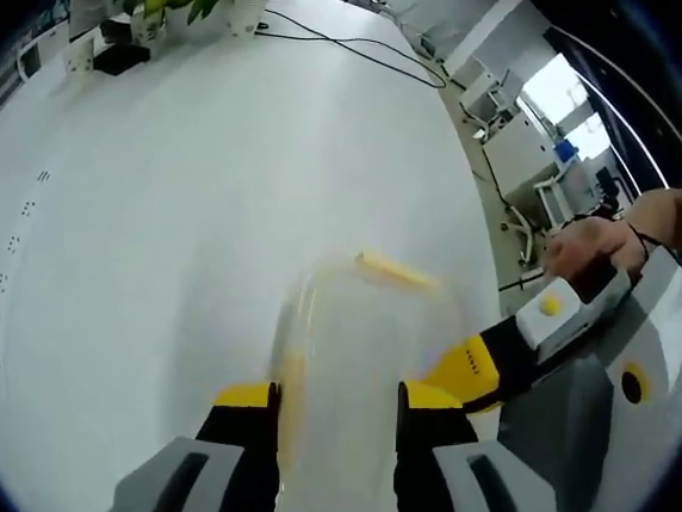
camera to the white table at column 177, row 189 distance pls
No need to be exact.
Answer:
Around 18 cm.
distance from camera to point column 454, row 159? No need to be exact.
Answer:
Around 39 cm.
Camera-wise, point column 369, row 389 or point column 266, row 128, which is closer?
Answer:
Point column 369, row 389.
Distance of point column 318, row 266 from camera < 50 cm?
Answer:
Yes.
what depth is point column 503, row 187 at
No need to be exact.
Answer:
Around 211 cm.
